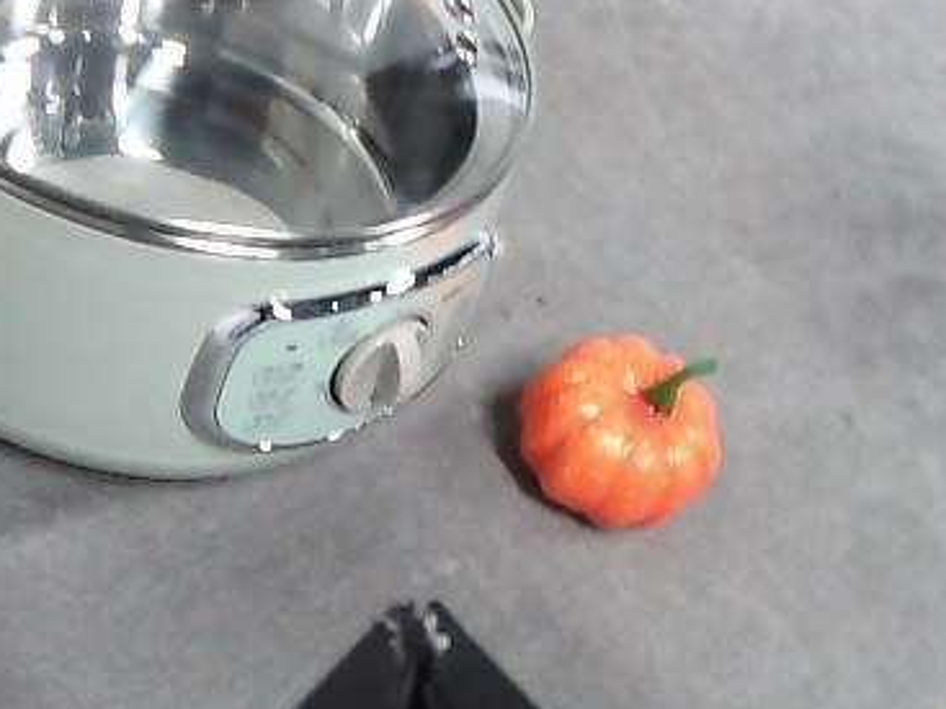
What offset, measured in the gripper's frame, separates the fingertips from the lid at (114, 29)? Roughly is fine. left: 12cm / up: 5cm / forward: 37cm
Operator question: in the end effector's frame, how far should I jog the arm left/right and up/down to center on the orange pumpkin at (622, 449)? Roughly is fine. right: 8cm / down: 11cm
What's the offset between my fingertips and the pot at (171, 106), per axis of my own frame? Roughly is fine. left: 10cm / up: 2cm / forward: 40cm
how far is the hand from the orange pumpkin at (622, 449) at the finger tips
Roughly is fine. 34cm
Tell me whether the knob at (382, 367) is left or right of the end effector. left
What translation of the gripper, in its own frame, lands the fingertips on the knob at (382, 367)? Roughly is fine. left: 1cm / down: 6cm / forward: 27cm
